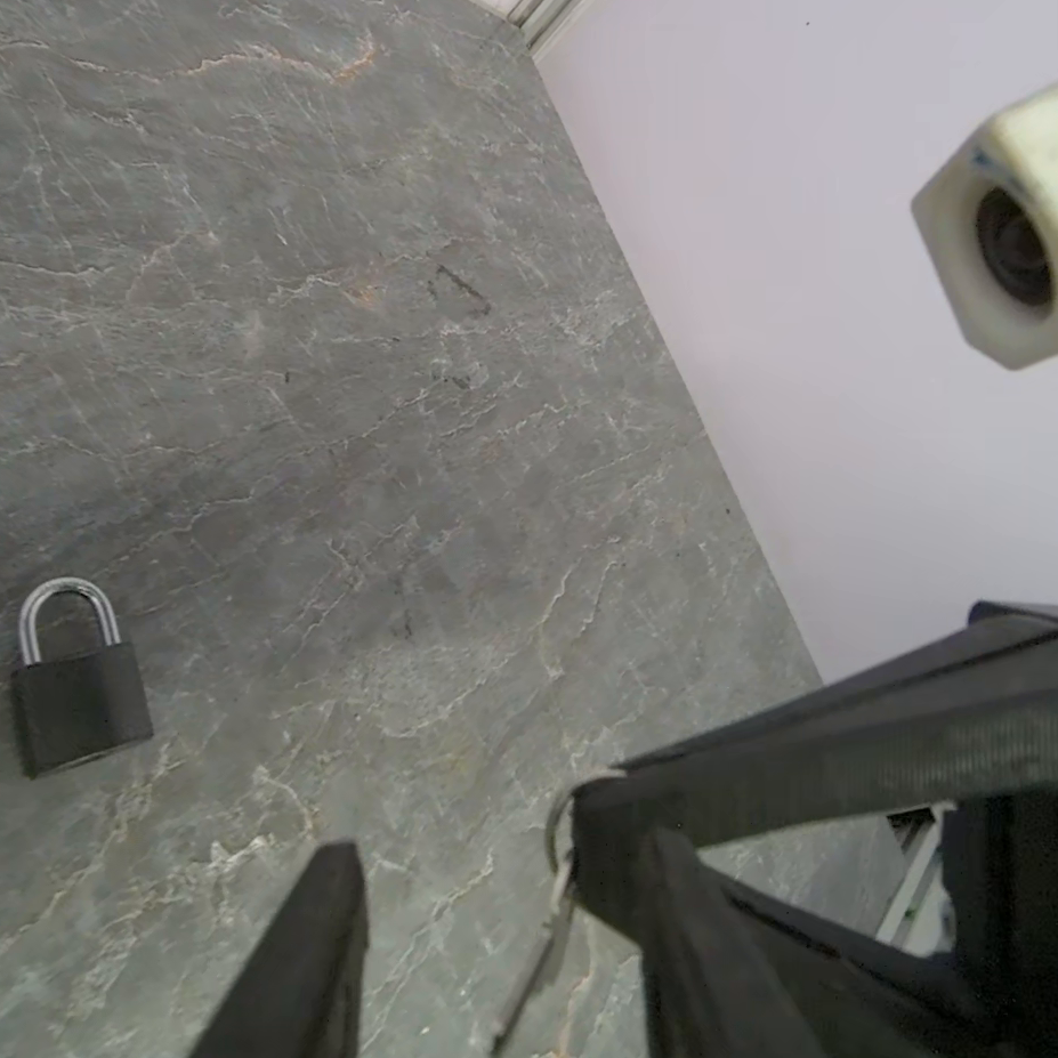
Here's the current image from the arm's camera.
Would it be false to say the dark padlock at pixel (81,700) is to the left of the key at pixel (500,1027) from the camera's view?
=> no
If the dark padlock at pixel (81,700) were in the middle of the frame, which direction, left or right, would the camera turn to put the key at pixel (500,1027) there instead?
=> right
